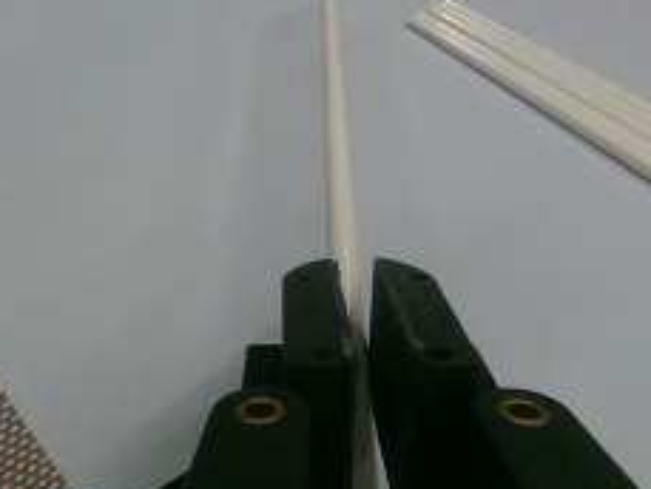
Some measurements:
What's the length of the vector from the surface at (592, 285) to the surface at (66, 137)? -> 15.4 cm
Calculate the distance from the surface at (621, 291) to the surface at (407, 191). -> 6.3 cm
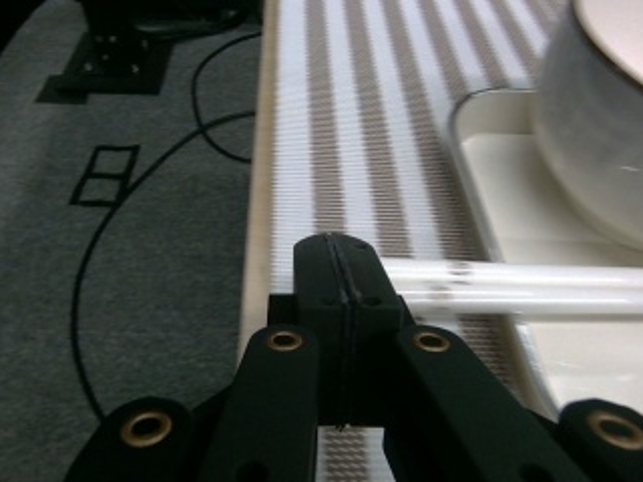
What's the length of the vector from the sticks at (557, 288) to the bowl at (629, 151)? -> 4.0 cm
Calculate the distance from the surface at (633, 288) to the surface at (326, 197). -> 9.9 cm
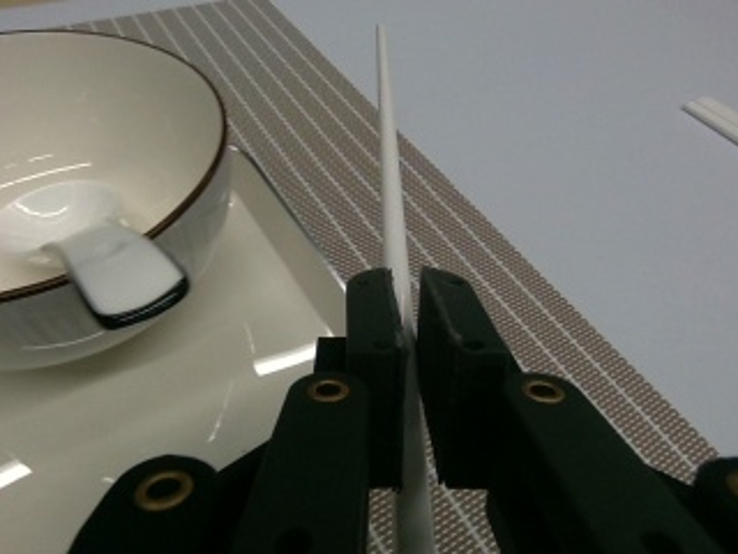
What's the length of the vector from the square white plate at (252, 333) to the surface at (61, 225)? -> 7.8 cm
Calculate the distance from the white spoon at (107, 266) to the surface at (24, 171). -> 11.3 cm
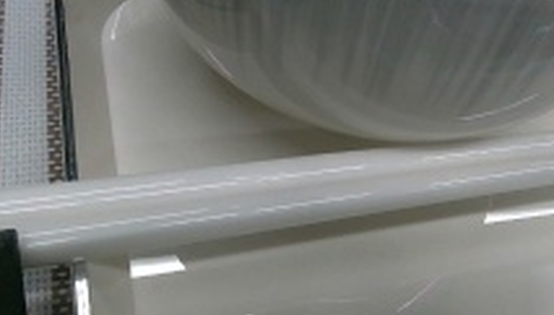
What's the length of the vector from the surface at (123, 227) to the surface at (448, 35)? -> 6.0 cm
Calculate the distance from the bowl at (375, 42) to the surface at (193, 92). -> 7.2 cm
